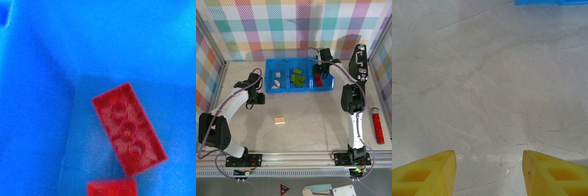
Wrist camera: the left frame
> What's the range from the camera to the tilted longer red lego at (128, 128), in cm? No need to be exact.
~17 centimetres.
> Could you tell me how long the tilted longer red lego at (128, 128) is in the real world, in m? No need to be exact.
~0.07 metres.
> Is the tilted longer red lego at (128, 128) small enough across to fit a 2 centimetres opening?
Nope.
